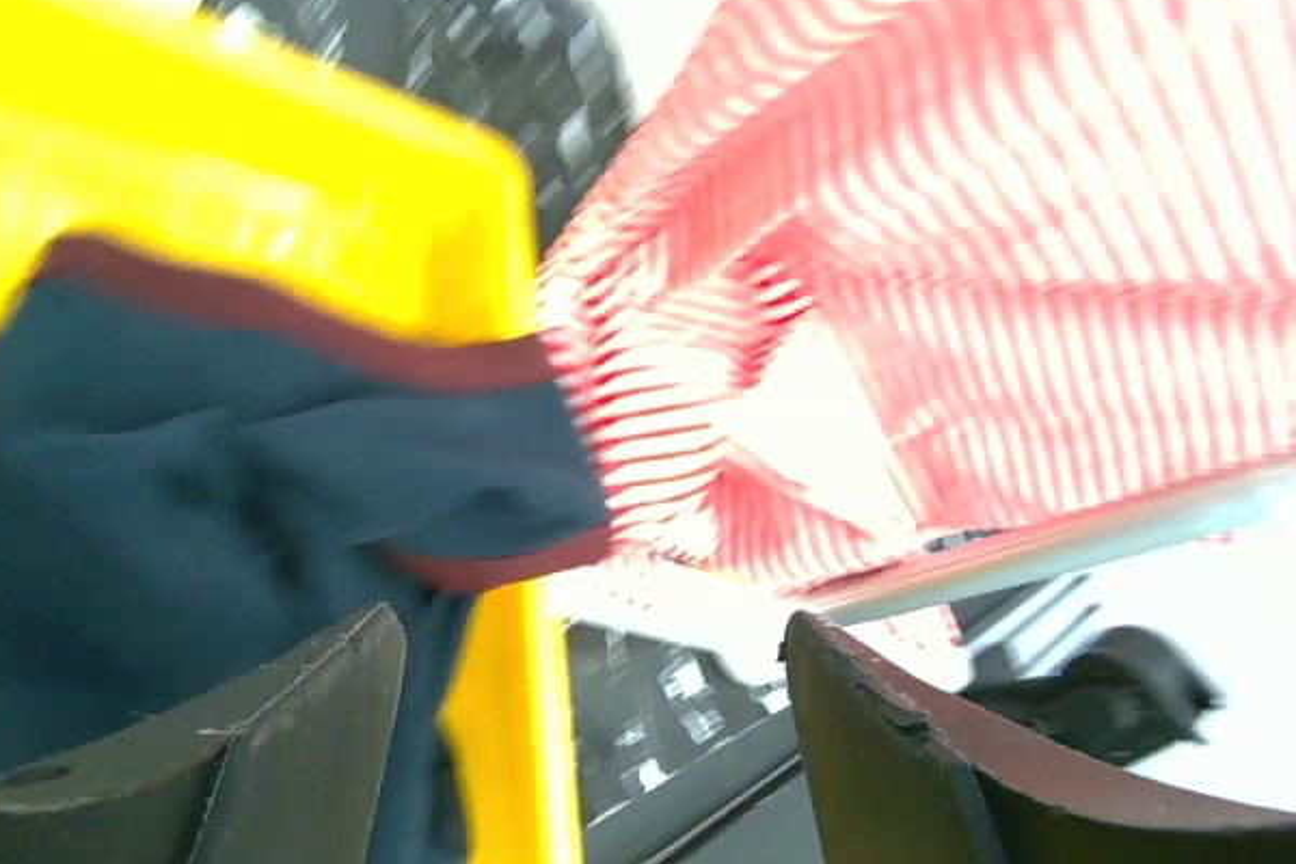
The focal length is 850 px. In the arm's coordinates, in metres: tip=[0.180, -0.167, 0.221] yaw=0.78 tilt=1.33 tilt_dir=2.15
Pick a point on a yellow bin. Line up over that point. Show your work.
Yellow bin: pixel (70, 109)
Spot straight below the gripper: (240, 733)
Gap right in the picture ≈ -0.103 m
Gap up in the picture ≈ 0.209 m
Picture right, in the arm's axes = (cos(yaw), sin(yaw)) = (cos(0.78), sin(0.78)) = (0.711, 0.703)
Picture up, in the arm's axes = (-sin(yaw), cos(yaw)) = (-0.703, 0.711)
Move = gap right * picture right + gap up * picture up = -0.103 * (0.711, 0.703) + 0.209 * (-0.703, 0.711) = (-0.220, 0.076) m
New position = tip + move = (0.180, -0.167) + (-0.220, 0.076) = (-0.040, -0.091) m
Distance to move = sqrt((-0.220)^2 + 0.076^2) = 0.233 m
Already lined up (within 0.02 m)? 0.233 >= 0.02, so no
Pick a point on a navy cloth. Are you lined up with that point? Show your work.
Navy cloth: pixel (219, 476)
Spot straight below the gripper: (240, 733)
Gap right in the picture ≈ -0.043 m
Gap up in the picture ≈ 0.055 m
Picture right, in the arm's axes = (cos(yaw), sin(yaw)) = (cos(0.78), sin(0.78)) = (0.711, 0.703)
Picture up, in the arm's axes = (-sin(yaw), cos(yaw)) = (-0.703, 0.711)
Move = gap right * picture right + gap up * picture up = -0.043 * (0.711, 0.703) + 0.055 * (-0.703, 0.711) = (-0.069, 0.009) m
New position = tip + move = (0.180, -0.167) + (-0.069, 0.009) = (0.111, -0.158) m
Distance to move = sqrt((-0.069)^2 + 0.009^2) = 0.070 m
Lined up (within 0.02 m)? 0.070 >= 0.02, so no
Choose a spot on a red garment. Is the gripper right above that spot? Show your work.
Red garment: pixel (934, 264)
Spot straight below the gripper: (240, 733)
Gap right in the picture ≈ 0.166 m
Gap up in the picture ≈ 0.169 m
Picture right, in the arm's axes = (cos(yaw), sin(yaw)) = (cos(0.78), sin(0.78)) = (0.711, 0.703)
Picture up, in the arm's axes = (-sin(yaw), cos(yaw)) = (-0.703, 0.711)
Move = gap right * picture right + gap up * picture up = 0.166 * (0.711, 0.703) + 0.169 * (-0.703, 0.711) = (-0.001, 0.237) m
New position = tip + move = (0.180, -0.167) + (-0.001, 0.237) = (0.179, 0.070) m
Distance to move = sqrt((-0.001)^2 + 0.237^2) = 0.237 m
Lined up (within 0.02 m)? 0.237 >= 0.02, so no
